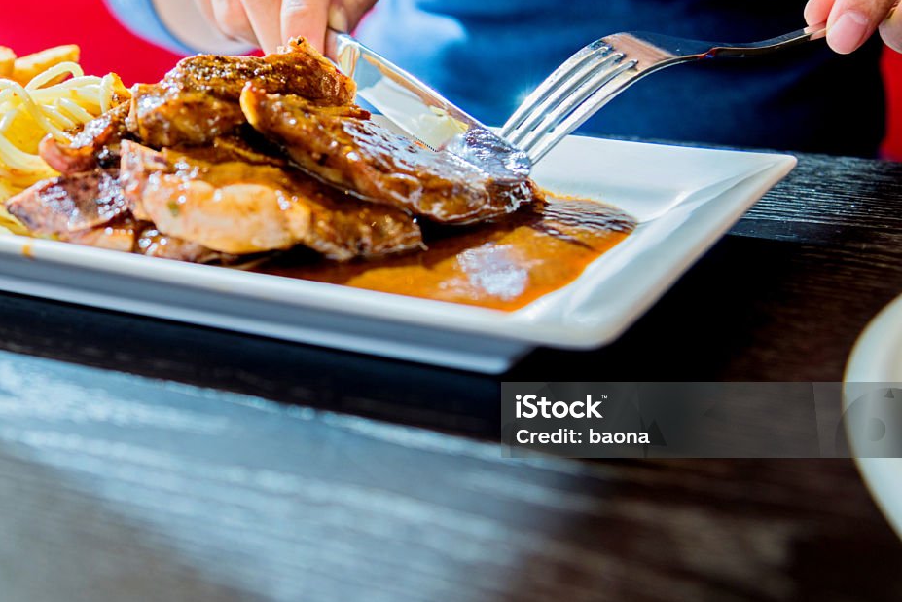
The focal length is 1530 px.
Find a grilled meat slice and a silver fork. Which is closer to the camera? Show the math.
Grilled meat slice: at (257, 207), depth ≈ 47.7 cm
Silver fork: at (612, 78), depth ≈ 58.1 cm
Comparison: 47.7 < 58.1
Answer: grilled meat slice
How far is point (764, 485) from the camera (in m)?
0.396
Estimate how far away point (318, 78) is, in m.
0.555
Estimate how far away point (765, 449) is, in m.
0.408
